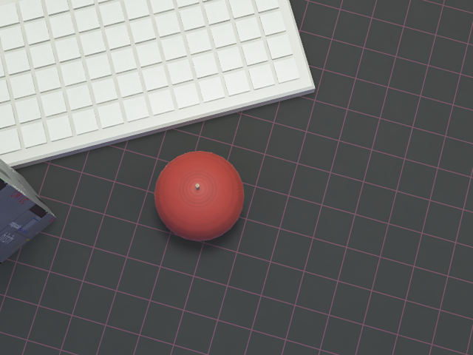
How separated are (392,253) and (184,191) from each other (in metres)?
0.162

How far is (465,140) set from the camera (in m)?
0.619

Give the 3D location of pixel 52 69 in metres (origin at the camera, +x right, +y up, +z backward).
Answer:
(-0.135, 0.080, -0.610)

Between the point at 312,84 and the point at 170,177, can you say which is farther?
the point at 312,84

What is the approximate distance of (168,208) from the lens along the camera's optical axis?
1.829 feet

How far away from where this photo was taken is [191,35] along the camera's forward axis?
615mm

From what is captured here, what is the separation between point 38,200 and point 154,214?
0.084 m

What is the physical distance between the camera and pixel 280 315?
0.593 meters

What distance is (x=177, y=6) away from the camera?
2.044 feet

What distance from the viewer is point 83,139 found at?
0.603 meters

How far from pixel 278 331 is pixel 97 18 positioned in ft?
0.870

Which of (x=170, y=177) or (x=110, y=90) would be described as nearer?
(x=170, y=177)

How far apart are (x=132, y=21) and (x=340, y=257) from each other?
0.764 ft

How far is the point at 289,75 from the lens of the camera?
61.0cm

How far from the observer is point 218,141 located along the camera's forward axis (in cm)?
61.7

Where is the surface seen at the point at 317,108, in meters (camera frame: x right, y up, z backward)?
(0.061, 0.052, -0.623)

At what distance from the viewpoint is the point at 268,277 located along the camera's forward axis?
59.8cm

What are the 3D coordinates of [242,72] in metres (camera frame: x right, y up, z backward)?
(0.004, 0.077, -0.610)

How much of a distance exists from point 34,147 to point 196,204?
13.6 centimetres

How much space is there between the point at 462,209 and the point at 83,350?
292 millimetres
